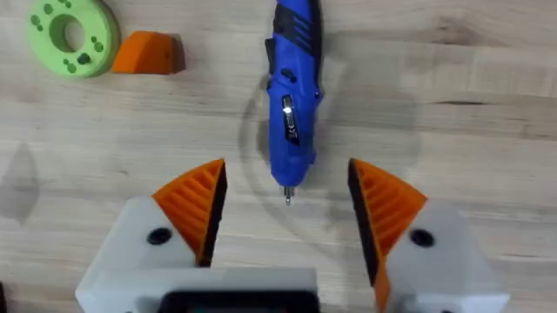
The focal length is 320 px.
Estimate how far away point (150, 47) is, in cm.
28.6
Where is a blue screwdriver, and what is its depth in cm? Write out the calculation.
Position in the image: (294, 46)
Edges: (270, 102), (318, 102)
Apparent span = 318 - 270 = 48 px
True span ≈ 4.9 cm
Distance = focal length × true span / apparent span = 320 × 4.9 / 48 = 32.7 cm
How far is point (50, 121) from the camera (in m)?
0.37
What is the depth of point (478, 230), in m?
0.37
